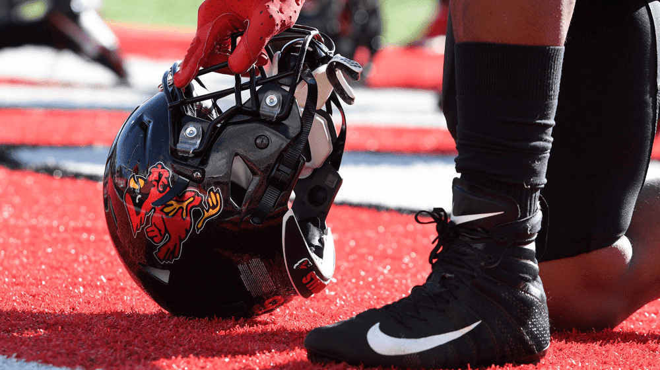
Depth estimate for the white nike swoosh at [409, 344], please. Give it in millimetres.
Approx. 1145 millimetres
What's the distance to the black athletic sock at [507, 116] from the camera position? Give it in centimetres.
Approx. 114.1 centimetres
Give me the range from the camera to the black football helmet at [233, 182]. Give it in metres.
Approx. 1.261 metres
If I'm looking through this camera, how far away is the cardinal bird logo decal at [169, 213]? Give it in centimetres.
Approx. 125.6 centimetres
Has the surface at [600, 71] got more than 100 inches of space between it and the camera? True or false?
False
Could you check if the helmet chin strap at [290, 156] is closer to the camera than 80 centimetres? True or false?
False
